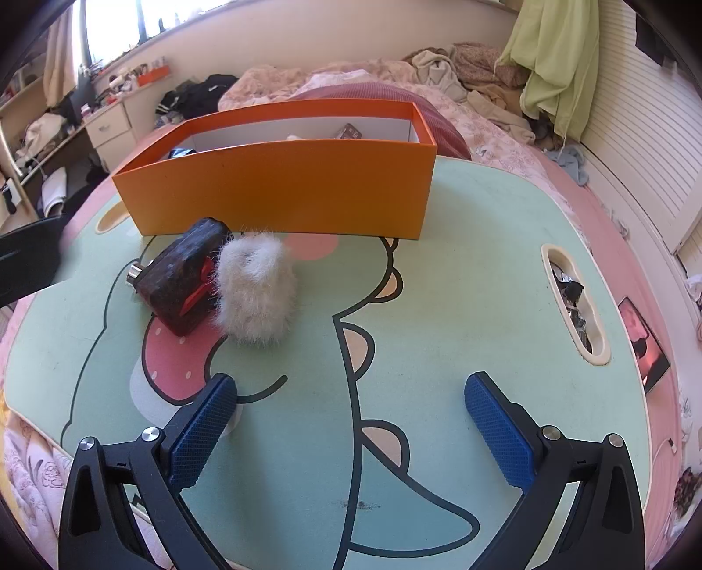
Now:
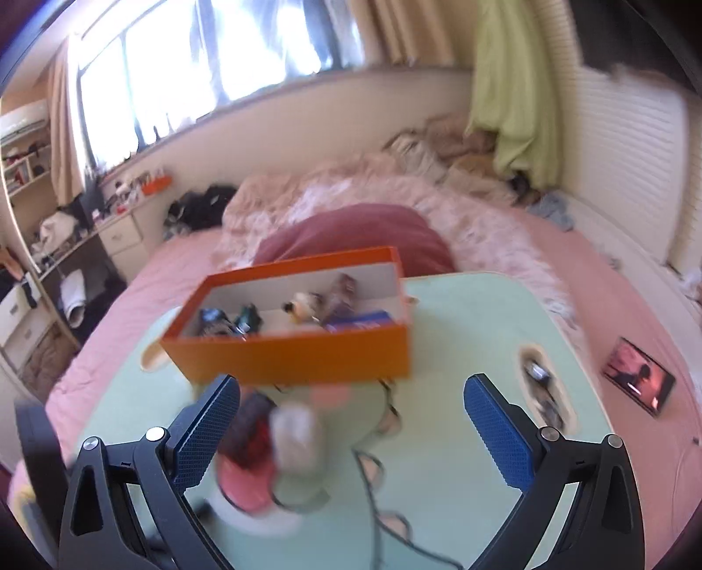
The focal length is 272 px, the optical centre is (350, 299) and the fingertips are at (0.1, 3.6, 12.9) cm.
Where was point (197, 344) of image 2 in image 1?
[152, 165]
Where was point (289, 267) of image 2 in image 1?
[286, 110]
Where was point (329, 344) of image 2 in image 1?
[324, 158]
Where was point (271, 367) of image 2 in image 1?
[243, 199]
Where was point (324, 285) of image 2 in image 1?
[325, 133]
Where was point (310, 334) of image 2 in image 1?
[300, 140]
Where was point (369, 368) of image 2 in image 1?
[373, 210]
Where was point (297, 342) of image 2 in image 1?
[281, 148]
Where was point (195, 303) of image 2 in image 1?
[165, 145]
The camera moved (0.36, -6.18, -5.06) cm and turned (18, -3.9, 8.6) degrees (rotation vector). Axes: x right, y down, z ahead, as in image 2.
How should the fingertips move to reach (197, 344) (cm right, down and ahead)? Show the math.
Match in image 1: (152, 165)
Lens distortion: too large to triangulate
Depth ≈ 21.9 cm
Right of the camera ≈ -14.0 cm
Down from the camera ≈ 4.1 cm
Offset = (right, down, depth) - fingertips = (-14.0, 4.1, 21.9) - (0.1, 3.6, 12.9) = (-14.1, 0.5, 9.0) cm
Between the fingers? no
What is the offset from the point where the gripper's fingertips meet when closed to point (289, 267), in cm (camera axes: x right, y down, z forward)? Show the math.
Match in image 1: (286, 110)
Lens distortion: too large to triangulate
Depth ≈ 32.3 cm
Right of the camera = (x - centre x) * depth / focal length = (289 - 350) * 32.3 / 272 = -7.2 cm
Down from the camera = (y - centre y) * depth / focal length = (267 - 299) * 32.3 / 272 = -3.8 cm
Offset = (right, down, depth) - fingertips = (-7.2, -3.8, 32.3) - (0.1, 3.6, 12.9) = (-7.3, -7.4, 19.4) cm
Between the fingers? no
